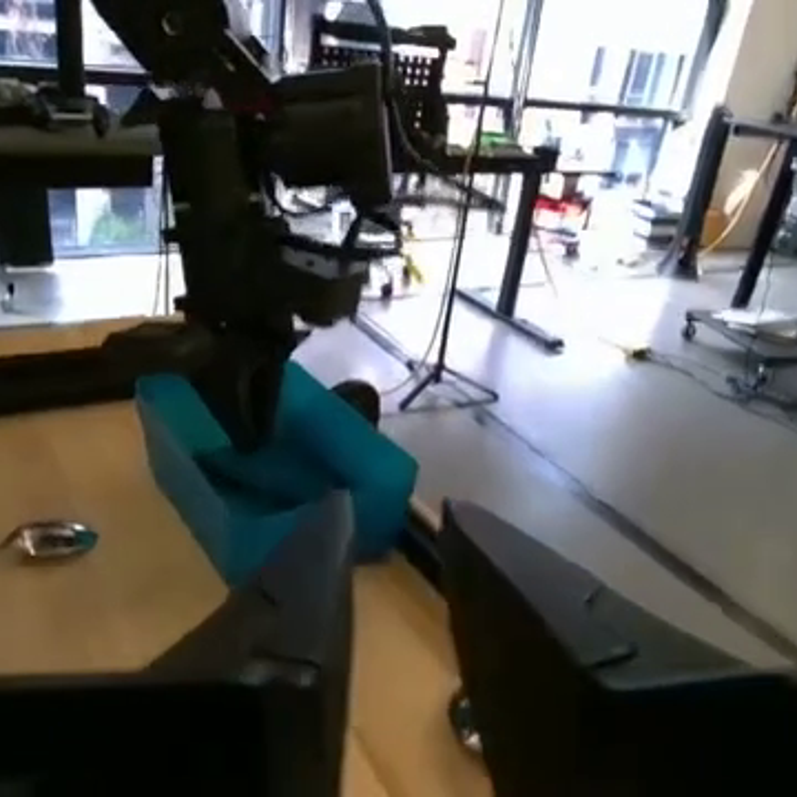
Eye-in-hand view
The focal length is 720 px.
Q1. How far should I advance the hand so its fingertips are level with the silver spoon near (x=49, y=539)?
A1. 28.8 cm

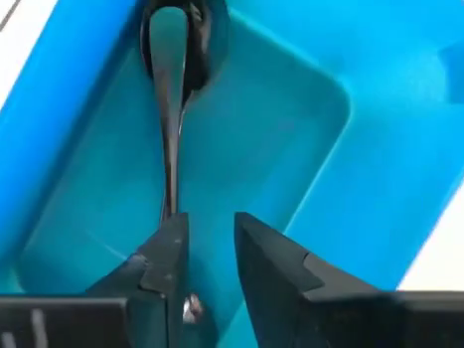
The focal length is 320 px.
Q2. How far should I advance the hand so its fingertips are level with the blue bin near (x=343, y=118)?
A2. 6.0 cm

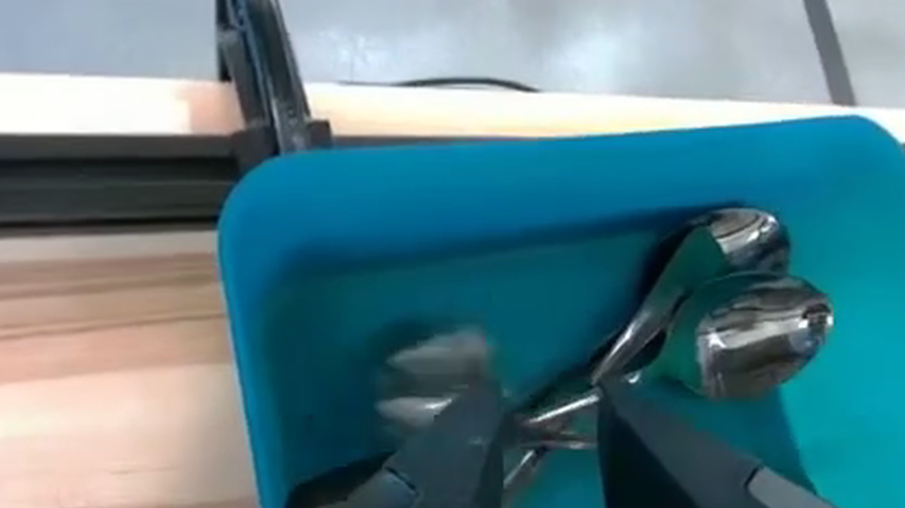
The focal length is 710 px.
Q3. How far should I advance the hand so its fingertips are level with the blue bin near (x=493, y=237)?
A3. 10.3 cm

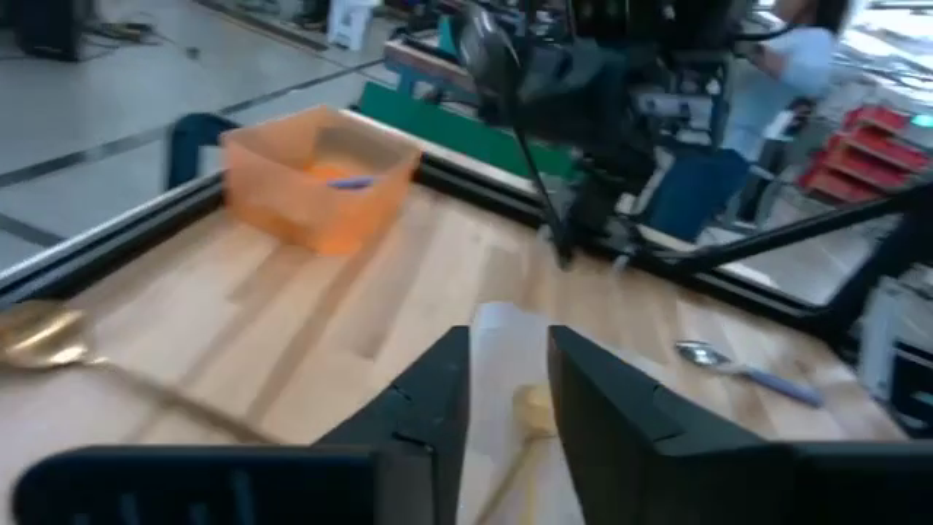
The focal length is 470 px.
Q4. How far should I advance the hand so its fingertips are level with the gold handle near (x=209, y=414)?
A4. 11.3 cm

